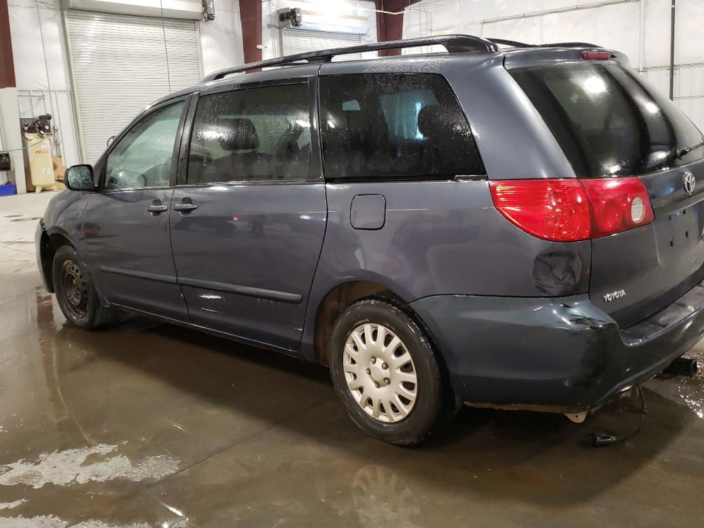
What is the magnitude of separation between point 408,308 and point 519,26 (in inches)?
705

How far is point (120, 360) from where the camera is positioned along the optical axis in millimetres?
3715

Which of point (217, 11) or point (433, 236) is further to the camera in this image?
point (217, 11)

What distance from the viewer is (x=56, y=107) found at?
1502 cm

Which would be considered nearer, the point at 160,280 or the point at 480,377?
the point at 480,377

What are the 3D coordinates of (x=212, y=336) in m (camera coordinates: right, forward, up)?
(-0.86, 4.03, -0.45)

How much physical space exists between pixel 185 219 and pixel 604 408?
2.09 metres

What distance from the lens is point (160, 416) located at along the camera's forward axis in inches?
117

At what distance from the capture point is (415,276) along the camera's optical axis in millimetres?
2243

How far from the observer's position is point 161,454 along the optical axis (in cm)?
259

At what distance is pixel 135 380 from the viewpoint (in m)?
3.40

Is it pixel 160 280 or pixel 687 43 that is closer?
pixel 160 280

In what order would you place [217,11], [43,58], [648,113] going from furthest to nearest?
[217,11]
[43,58]
[648,113]

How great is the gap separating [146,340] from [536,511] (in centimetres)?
273

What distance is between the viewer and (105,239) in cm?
370

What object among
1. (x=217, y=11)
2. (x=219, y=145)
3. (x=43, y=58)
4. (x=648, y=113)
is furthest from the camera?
(x=217, y=11)

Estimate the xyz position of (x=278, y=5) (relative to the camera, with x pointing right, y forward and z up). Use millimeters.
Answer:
(-2143, 18925, 7593)

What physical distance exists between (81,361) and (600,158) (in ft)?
9.90

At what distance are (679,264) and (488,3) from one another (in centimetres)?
1829

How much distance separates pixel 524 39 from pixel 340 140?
57.8 ft

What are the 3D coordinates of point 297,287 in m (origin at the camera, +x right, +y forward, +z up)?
(-0.22, 2.68, -0.09)

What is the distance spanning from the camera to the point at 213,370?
137 inches

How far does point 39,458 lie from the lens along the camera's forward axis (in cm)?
264
